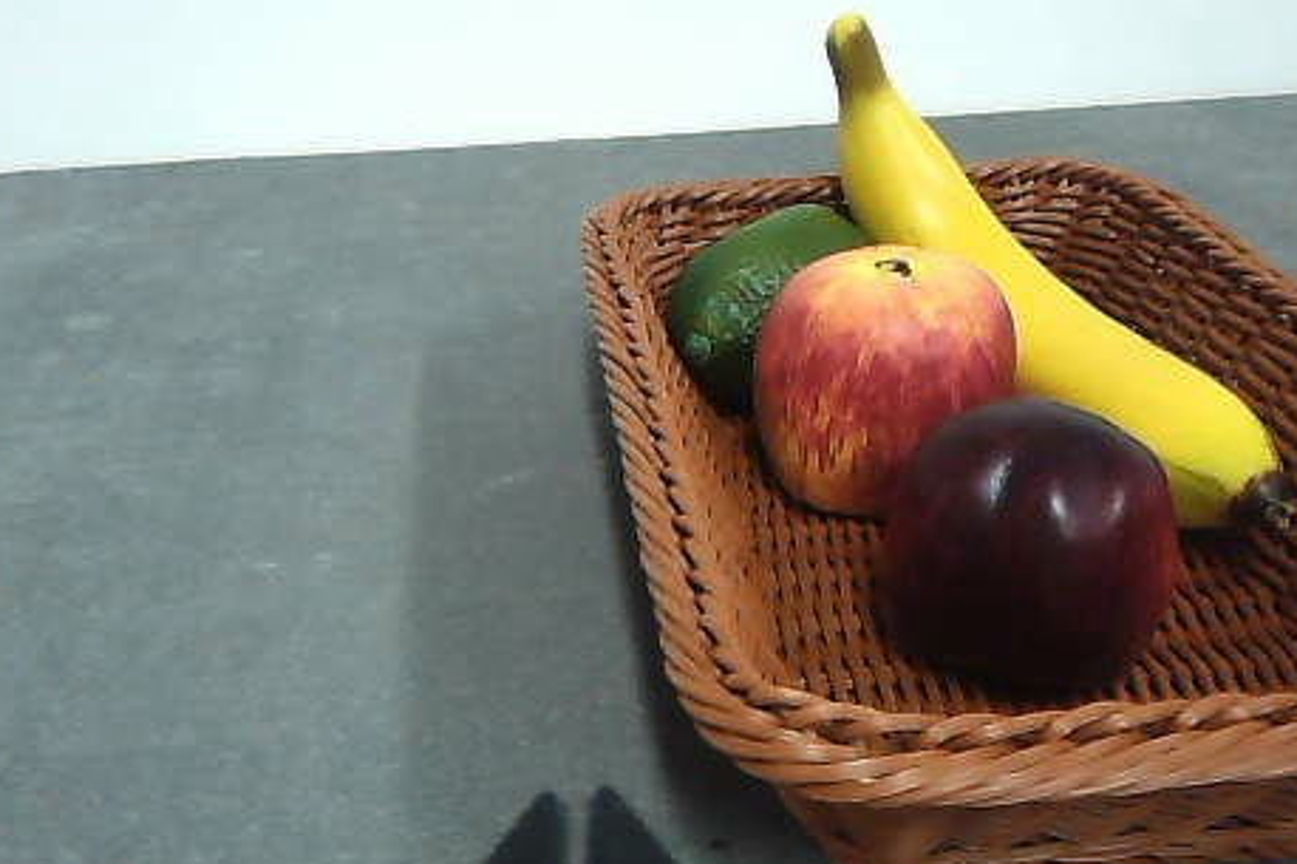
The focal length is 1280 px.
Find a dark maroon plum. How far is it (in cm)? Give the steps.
Position in the image: (1032, 539)
Edge pixels: (981, 686), (1079, 411)
Apparent size = sqrt((1079 - 981)**2 + (686 - 411)**2) = 292 px
True size ~ 6.5 cm
Depth = focal length * true size / apparent size = 1280 * 6.5 / 292 = 28.5 cm
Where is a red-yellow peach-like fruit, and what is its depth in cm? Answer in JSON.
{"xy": [879, 366], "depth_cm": 32.3}
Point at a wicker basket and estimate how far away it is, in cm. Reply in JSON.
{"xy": [981, 729], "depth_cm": 21.1}
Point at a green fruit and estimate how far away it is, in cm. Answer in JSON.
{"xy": [754, 293], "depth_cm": 38.5}
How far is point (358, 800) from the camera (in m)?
0.29
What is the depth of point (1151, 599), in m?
0.27
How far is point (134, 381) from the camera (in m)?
0.47
